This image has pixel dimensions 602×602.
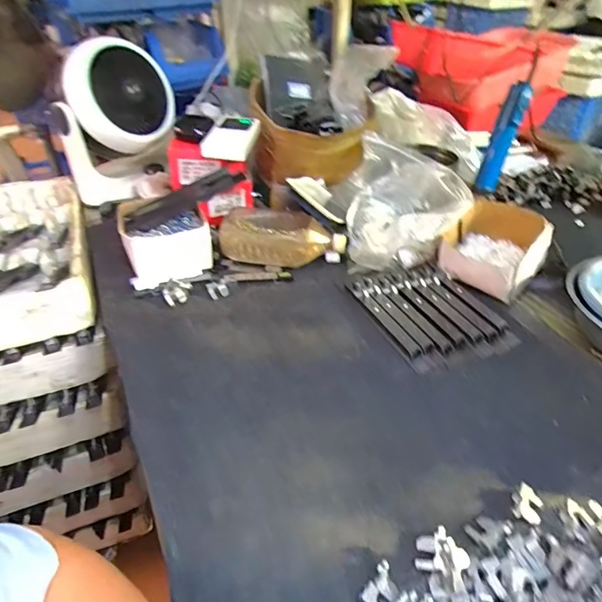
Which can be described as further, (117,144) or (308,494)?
(117,144)

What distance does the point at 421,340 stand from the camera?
0.607 meters

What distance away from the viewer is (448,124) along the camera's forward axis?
999mm

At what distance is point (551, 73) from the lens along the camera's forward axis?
1239mm

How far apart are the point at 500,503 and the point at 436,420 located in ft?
0.349

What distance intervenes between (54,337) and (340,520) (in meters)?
0.517

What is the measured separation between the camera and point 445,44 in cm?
100.6

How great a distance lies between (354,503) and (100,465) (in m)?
0.609

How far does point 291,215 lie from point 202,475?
0.513 meters

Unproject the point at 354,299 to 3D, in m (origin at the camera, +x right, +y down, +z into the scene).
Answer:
(0.082, -0.002, 0.682)

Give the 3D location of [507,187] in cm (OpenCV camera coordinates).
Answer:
(45.8, -25.1, 98.8)

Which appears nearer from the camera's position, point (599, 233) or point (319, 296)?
point (319, 296)

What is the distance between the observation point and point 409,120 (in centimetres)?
106.7

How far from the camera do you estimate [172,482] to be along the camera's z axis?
420mm

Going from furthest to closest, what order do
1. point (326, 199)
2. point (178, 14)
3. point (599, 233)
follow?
1. point (178, 14)
2. point (599, 233)
3. point (326, 199)

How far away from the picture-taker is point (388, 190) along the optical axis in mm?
712

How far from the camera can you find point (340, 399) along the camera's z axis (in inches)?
20.85

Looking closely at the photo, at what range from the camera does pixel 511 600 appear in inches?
13.93

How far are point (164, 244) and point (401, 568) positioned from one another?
553mm

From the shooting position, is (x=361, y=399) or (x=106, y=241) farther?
(x=106, y=241)

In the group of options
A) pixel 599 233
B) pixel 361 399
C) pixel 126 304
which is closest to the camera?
pixel 361 399

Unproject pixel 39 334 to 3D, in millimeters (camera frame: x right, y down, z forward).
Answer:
(-395, 50, 674)

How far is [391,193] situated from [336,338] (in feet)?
0.861
